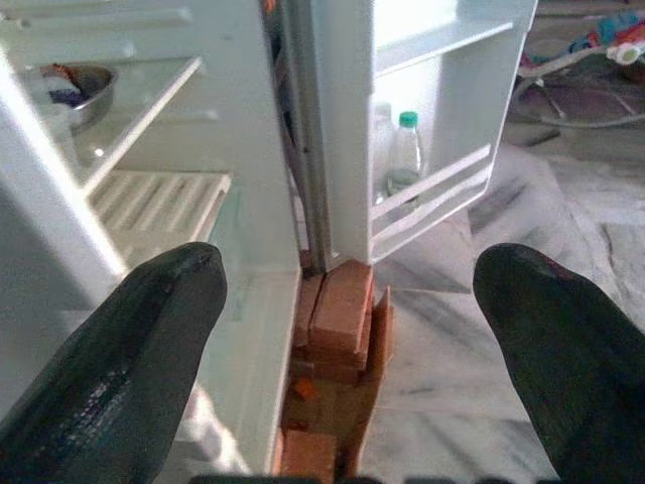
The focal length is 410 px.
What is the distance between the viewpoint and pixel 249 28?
1.552ft

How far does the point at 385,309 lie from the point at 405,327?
8.4cm

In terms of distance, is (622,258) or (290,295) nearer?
(290,295)

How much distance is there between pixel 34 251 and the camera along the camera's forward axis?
0.159m

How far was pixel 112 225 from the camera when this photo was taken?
0.509 m

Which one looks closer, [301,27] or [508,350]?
[508,350]

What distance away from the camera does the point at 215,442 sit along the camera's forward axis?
32.8 cm

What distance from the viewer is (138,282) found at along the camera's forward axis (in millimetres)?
74

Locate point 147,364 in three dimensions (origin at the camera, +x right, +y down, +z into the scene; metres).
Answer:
(-0.028, 0.019, 0.064)

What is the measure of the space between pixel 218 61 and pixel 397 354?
678 millimetres

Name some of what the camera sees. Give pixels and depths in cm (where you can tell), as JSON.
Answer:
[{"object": "white slatted rack", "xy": [162, 206], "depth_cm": 53.6}, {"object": "clear bottle", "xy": [405, 155]}, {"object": "metal bowl", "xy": [76, 87], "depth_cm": 38.8}]

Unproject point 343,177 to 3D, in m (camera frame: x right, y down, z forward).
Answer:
(0.029, -0.096, 0.635)

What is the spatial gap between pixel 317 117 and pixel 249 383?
399 mm

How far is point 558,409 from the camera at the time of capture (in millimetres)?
72

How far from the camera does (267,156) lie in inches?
23.36

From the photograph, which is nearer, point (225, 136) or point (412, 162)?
point (225, 136)

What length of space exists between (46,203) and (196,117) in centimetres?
43.7

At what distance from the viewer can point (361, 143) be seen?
58.7cm
